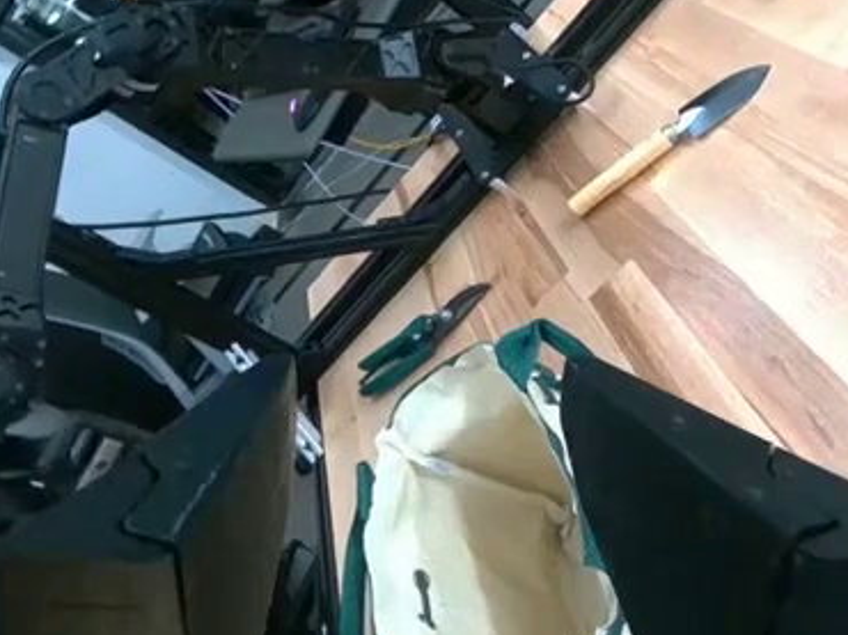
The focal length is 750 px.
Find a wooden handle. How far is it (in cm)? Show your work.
Location: (649, 150)
Opposite edges: (572, 210), (670, 134)
Apparent size = √((670 - 572)² + (210 - 134)²) = 124 px
Real size ≈ 9.3 cm
Depth = focal length · real size / apparent size = 750 · 9.3 / 124 = 56.3 cm
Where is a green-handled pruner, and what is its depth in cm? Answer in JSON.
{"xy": [399, 356], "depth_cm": 71.8}
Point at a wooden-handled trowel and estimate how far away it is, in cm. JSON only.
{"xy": [727, 97], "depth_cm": 53.9}
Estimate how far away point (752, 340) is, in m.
0.43
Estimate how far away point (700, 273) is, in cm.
48.1
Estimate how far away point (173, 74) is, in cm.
53.1
